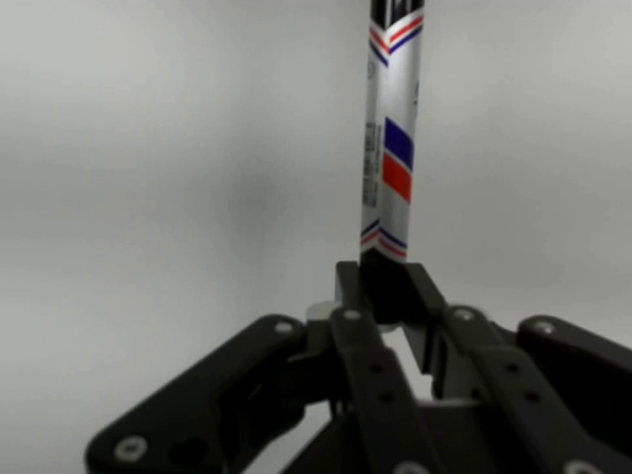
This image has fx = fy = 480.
the depth at the spot at pixel (x=291, y=23) in centimetres? Return JSON.
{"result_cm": 21.0}

distance camera the spot at pixel (x=600, y=104)
Use centimetres. Return JSON.
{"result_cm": 21.5}

Where along the depth axis is the spot at pixel (x=124, y=85), counting from the camera in centimetres? Return JSON.
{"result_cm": 22.8}

Depth to the spot at pixel (x=294, y=100), please. Use centimetres. Return JSON.
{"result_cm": 22.4}

What's the spatial distance between the spot at pixel (x=124, y=85) and the spot at pixel (x=87, y=405) in centimetres? Return JSON.
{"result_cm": 22.3}

